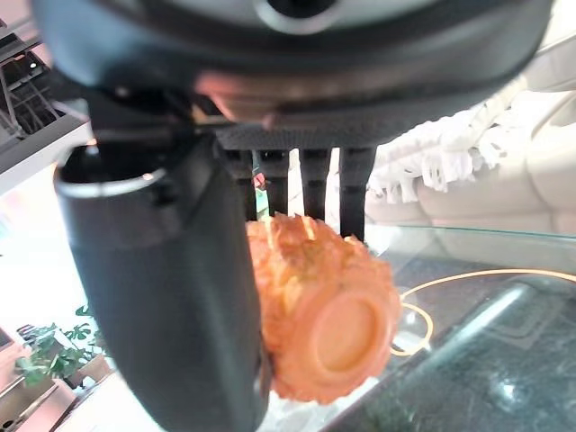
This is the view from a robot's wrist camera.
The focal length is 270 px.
Q1. The spot at pixel x=310, y=263 closer than 5.4 centimeters to the lens?
A1. no

Q2. The spot at pixel x=486, y=418 closer than 9 centimeters to the lens?
A2. no

Q3. The spot at pixel x=225, y=310 closer than 3.9 centimeters to the lens?
A3. no

Q4. The spot at pixel x=569, y=286 closer than 10 centimeters to the lens?
A4. no

Q5. The spot at pixel x=307, y=293 closer than 4.6 centimeters to the lens?
A5. no

Q6. The spot at pixel x=224, y=139 closer than 4 centimeters to the lens?
A6. no

Q7. For this image, is the spot at pixel x=355, y=289 less than 20 centimeters away from the camera?
A7. yes

Q8. What's the 3D distance the spot at pixel x=310, y=263 to the spot at pixel x=224, y=139 in cm? Digits only.
A8. 5.0

